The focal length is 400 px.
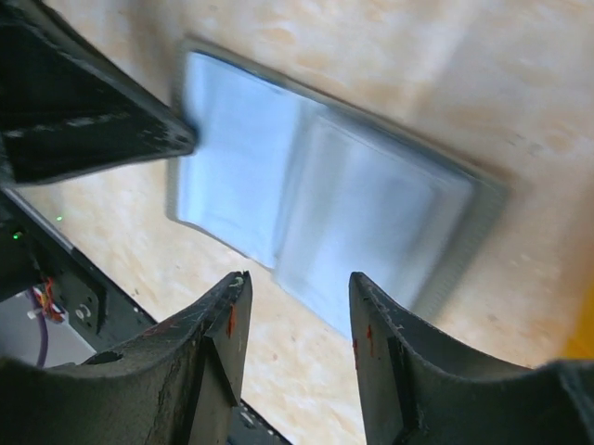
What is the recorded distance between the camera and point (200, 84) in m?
0.190

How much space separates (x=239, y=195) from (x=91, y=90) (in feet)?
0.261

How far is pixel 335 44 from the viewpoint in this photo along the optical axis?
15.4cm

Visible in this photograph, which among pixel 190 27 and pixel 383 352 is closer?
pixel 383 352

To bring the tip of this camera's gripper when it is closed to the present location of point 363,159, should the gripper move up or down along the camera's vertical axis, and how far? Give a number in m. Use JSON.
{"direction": "up", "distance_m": 0.046}

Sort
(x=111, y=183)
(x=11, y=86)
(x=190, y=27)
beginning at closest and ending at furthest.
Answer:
(x=11, y=86)
(x=190, y=27)
(x=111, y=183)

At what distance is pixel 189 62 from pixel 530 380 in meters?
0.191

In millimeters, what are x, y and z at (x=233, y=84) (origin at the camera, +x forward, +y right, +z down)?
(182, -29, -62)

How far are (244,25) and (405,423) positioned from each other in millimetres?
163

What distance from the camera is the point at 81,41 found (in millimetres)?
166

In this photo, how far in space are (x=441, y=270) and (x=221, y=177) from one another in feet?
0.379

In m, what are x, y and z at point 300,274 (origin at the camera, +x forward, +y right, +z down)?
(0.200, 0.002, 0.026)

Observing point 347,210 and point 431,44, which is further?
point 347,210

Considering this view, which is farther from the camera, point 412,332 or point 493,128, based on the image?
point 493,128

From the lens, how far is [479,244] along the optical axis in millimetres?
155

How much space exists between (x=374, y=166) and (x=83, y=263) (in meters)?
0.302

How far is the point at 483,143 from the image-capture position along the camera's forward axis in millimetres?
139

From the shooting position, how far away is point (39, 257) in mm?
369

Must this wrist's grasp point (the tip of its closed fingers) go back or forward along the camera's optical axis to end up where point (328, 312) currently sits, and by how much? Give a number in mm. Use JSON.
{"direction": "forward", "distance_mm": 51}

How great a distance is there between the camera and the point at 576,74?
0.117 m

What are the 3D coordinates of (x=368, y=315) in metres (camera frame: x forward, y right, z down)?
(0.104, 0.018, 0.024)

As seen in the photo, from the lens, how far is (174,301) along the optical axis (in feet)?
0.986

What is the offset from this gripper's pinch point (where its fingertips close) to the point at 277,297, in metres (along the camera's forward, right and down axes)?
(0.086, -0.012, 0.022)

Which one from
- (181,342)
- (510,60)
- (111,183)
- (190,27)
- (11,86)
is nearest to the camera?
(181,342)

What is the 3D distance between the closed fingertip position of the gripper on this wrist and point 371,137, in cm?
6.2

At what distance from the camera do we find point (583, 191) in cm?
12.8

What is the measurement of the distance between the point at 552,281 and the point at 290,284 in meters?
0.117
